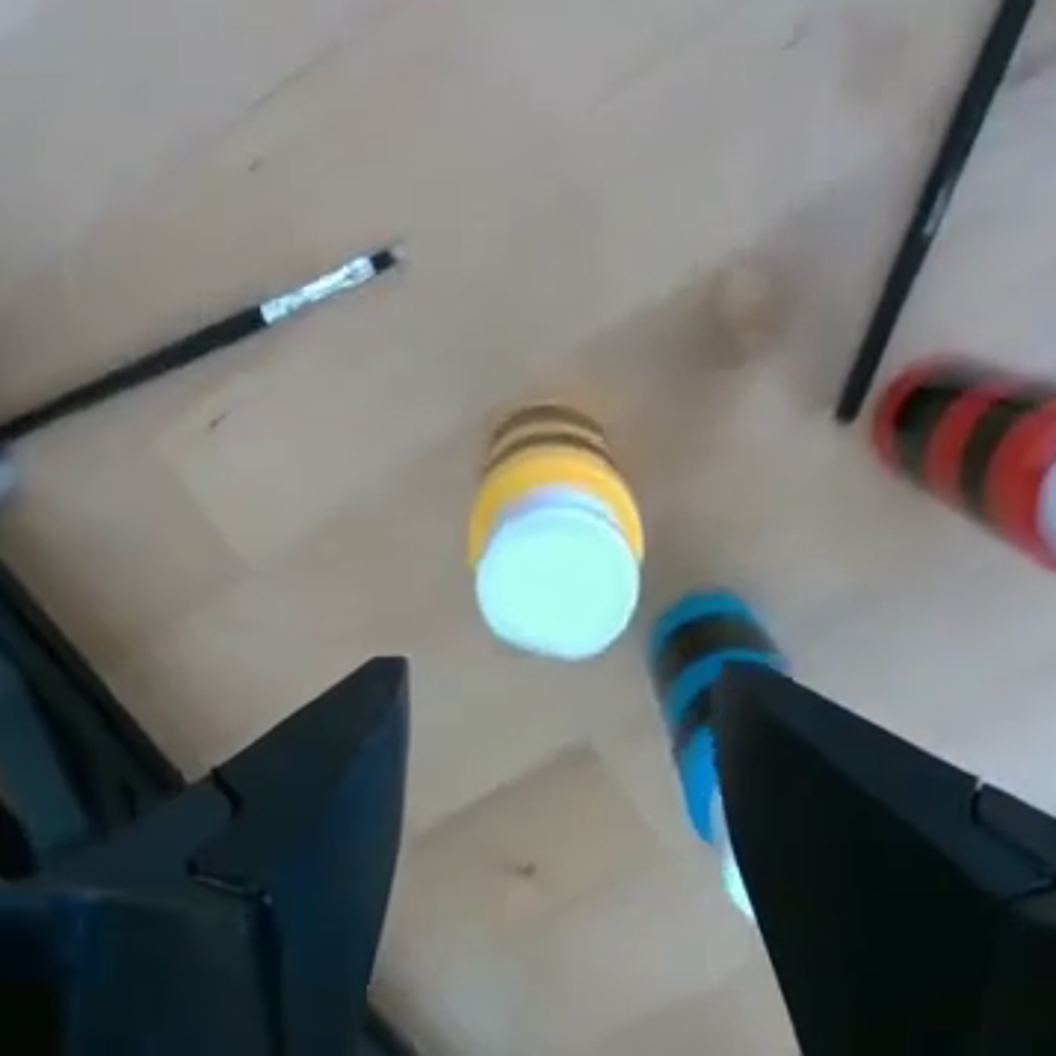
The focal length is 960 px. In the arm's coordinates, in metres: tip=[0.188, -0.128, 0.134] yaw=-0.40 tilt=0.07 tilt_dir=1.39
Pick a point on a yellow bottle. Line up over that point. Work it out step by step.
Yellow bottle: pixel (554, 545)
Spot straight below the gripper: (537, 560)
Offset right in the image ≈ 0.003 m
Offset up in the image ≈ 0.002 m
Image right, in the arm's axes = (cos(yaw), sin(yaw)) = (cos(-0.40), sin(-0.40)) = (0.921, -0.389)
Image up, in the arm's axes = (-sin(yaw), cos(yaw)) = (0.389, 0.921)
Move = offset right × image right + offset up × image up = 0.003 × (0.921, -0.389) + 0.002 × (0.389, 0.921) = (0.004, 0.001) m
Target = tip + move = (0.188, -0.128) + (0.004, 0.001) = (0.192, -0.127) m
Distance to move = √(0.004² + 0.001²) = 0.004 m
Lined up before the move (within 0.02 m)? 0.004 < 0.02, so yes
